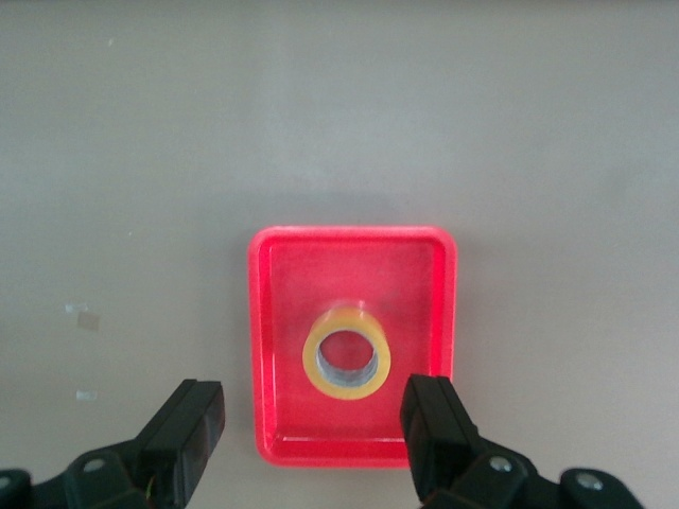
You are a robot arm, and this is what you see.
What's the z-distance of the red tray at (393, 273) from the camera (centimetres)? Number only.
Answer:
54.8
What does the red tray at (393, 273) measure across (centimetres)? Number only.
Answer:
26.2
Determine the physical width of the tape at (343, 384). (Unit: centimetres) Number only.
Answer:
10.9
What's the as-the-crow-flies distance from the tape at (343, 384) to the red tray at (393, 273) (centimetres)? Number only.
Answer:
15.9
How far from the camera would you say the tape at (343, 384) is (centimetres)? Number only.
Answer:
53.0
